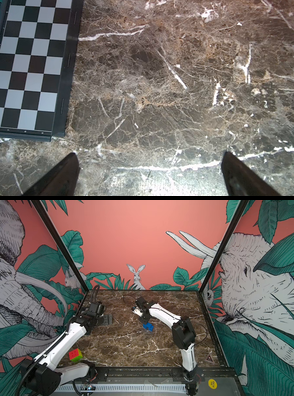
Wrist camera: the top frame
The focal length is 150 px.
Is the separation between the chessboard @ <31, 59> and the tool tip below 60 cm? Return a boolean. True
